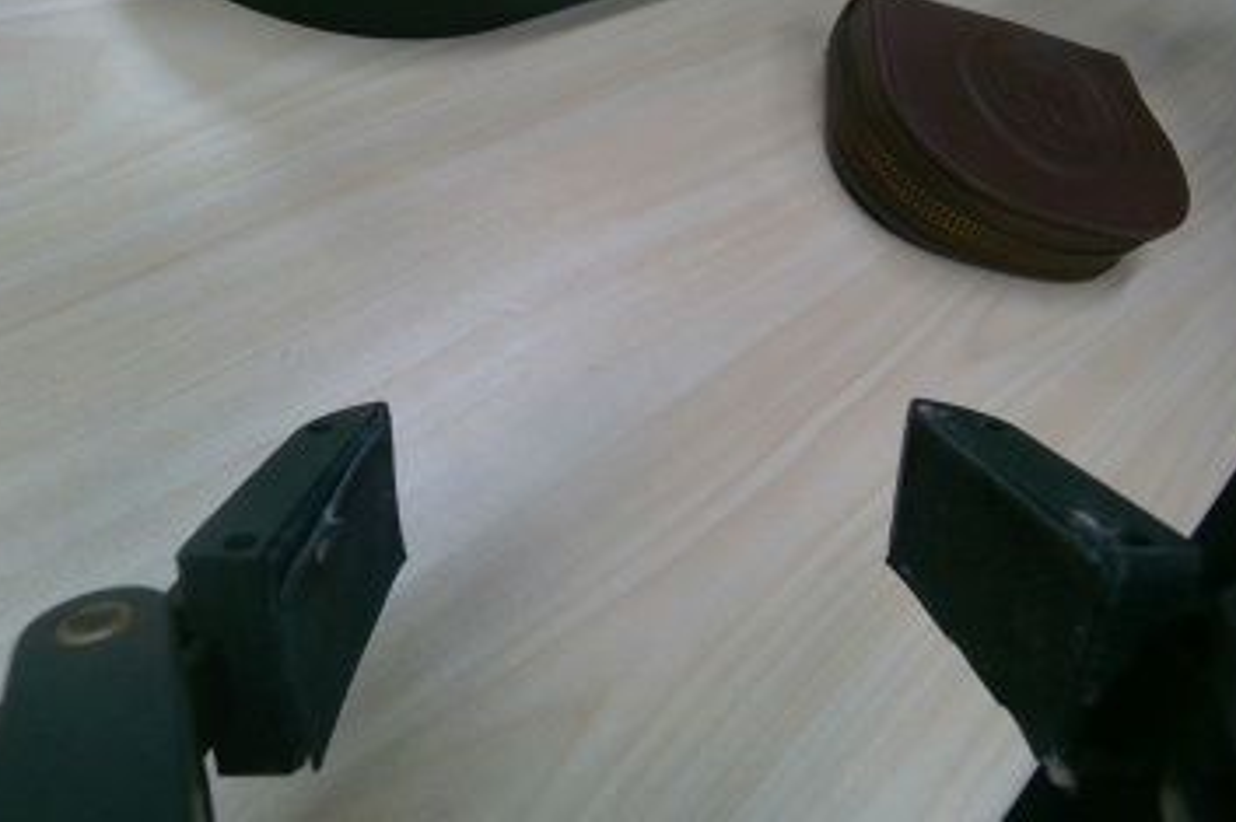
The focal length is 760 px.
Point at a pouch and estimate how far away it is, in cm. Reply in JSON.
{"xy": [999, 141], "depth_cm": 20.7}
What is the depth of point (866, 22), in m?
0.221
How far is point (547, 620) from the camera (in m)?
0.149
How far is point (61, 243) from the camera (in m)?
0.153
